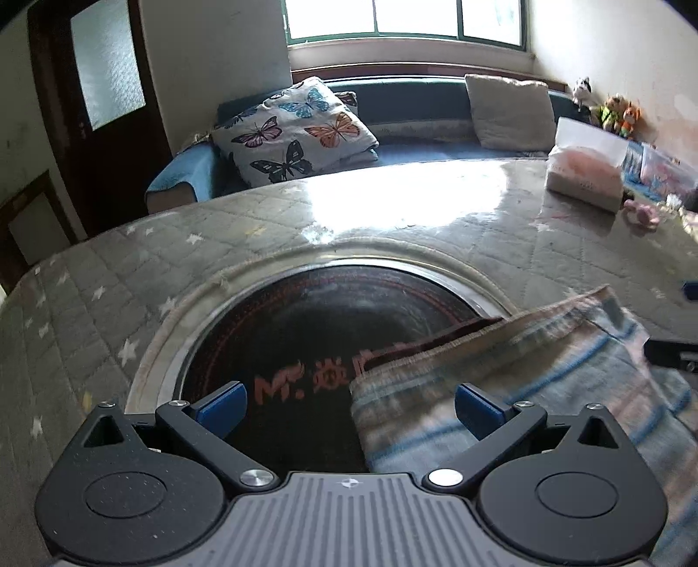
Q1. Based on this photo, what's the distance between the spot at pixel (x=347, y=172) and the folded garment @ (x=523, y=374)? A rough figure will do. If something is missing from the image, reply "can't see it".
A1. around 37 cm

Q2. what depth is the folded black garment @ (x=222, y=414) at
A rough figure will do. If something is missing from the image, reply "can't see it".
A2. can't see it

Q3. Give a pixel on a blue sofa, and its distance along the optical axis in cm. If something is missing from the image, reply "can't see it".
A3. (x=419, y=148), 147 cm

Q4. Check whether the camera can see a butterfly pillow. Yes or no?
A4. yes

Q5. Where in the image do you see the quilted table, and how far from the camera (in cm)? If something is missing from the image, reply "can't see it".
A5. (x=131, y=278), 30 cm

